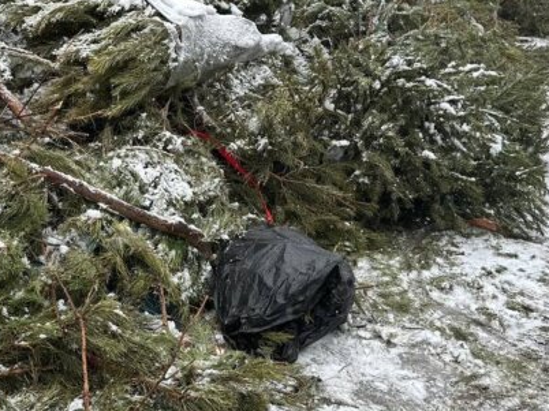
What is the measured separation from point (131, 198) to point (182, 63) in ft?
2.89

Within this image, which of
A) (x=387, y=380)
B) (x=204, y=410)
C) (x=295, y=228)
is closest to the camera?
(x=204, y=410)

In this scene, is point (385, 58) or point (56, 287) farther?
point (385, 58)

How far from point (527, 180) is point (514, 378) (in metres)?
1.63

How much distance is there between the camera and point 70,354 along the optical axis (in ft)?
7.99

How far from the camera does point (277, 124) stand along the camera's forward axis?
3.78m

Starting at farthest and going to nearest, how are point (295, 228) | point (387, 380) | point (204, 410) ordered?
point (295, 228) → point (387, 380) → point (204, 410)

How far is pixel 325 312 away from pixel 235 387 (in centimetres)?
73

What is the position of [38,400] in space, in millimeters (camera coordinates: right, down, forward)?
(-782, 652, 2274)

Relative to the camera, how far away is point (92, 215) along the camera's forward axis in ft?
9.34

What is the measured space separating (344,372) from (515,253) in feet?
5.26

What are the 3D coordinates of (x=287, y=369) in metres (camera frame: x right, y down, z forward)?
(0.04, 0.62, 2.76)

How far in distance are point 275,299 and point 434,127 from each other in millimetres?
1694

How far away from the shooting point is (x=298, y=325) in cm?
302

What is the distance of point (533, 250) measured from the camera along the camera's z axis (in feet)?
13.8

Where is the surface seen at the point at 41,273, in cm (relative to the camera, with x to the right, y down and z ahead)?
(-87, 26, 255)

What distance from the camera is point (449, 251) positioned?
408 centimetres

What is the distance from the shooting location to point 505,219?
4381mm

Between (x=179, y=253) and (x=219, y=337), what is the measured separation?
0.41 meters

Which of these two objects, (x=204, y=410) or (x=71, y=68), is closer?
(x=204, y=410)

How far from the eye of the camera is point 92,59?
339cm

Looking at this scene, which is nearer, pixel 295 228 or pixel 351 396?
pixel 351 396

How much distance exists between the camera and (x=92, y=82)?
3.38m
